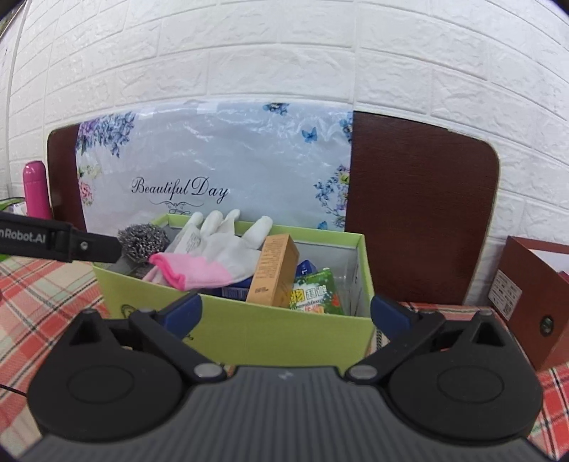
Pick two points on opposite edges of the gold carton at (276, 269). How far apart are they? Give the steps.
True size: about 3.7 cm
Edges: (256, 266), (295, 273)
Size in pixels = sqrt((295 - 256)^2 + (273 - 266)^2) = 40 px
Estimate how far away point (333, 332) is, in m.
0.184
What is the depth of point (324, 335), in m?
0.187
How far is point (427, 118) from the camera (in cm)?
27.8
